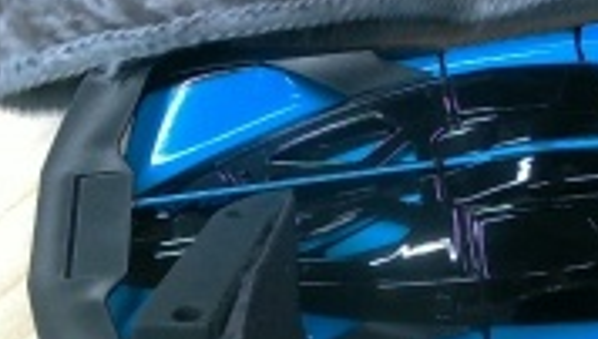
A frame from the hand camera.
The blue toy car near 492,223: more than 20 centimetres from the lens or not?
No
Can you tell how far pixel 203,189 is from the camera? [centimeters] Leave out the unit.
10.3
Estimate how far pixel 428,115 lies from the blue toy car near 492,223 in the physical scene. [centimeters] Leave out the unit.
1.8
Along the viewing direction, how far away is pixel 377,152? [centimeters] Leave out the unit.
9.9
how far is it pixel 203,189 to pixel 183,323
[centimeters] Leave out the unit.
3.6
